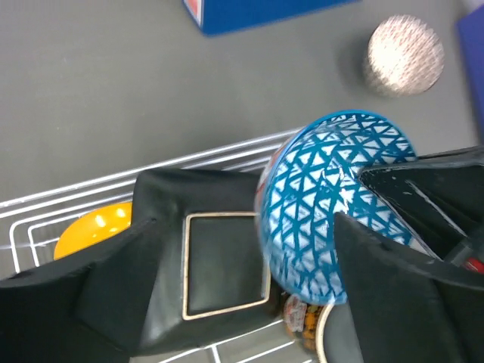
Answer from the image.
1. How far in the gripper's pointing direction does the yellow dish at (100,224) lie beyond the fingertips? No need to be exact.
~66 millimeters.
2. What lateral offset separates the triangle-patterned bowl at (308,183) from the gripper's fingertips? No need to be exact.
44 millimeters to the right.
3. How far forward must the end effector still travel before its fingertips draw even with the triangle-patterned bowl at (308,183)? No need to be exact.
~58 millimeters.
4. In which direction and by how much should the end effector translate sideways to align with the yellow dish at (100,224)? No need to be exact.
141 millimeters to the left.
